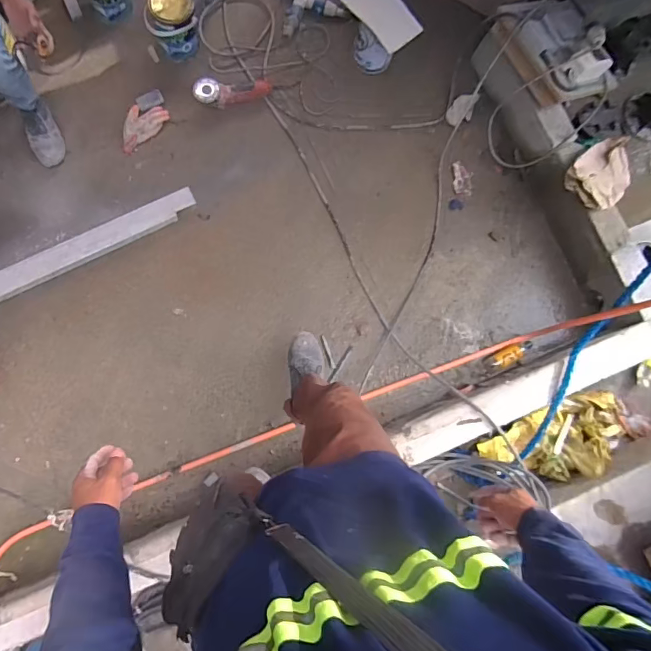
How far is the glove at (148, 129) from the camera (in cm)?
167.0
